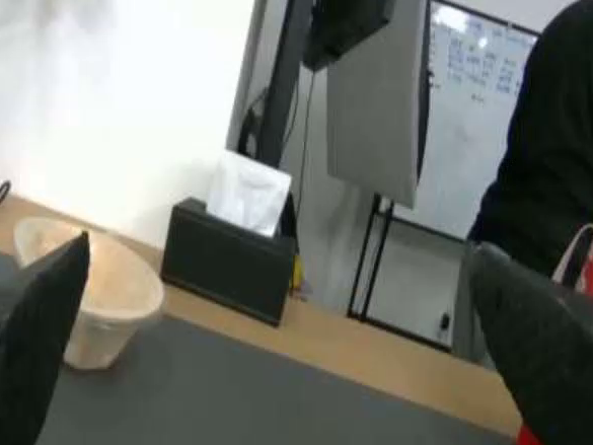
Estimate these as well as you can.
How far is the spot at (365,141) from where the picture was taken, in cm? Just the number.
210.8
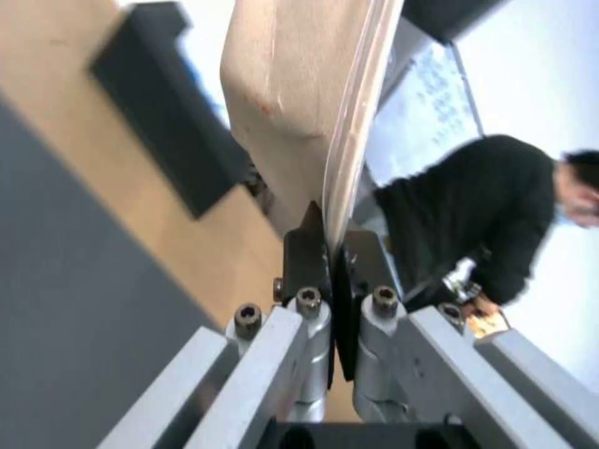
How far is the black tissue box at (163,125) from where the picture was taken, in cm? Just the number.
36.5
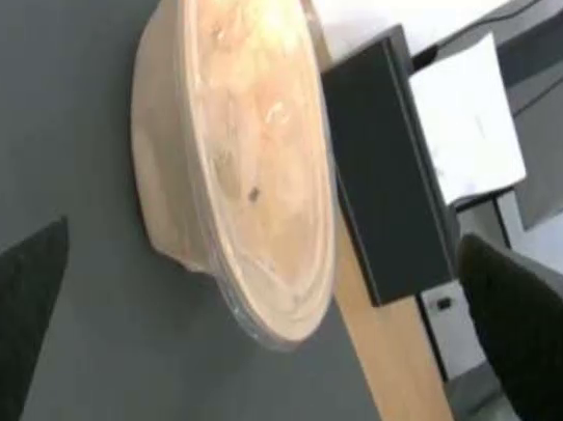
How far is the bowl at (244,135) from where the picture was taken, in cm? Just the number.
29.7
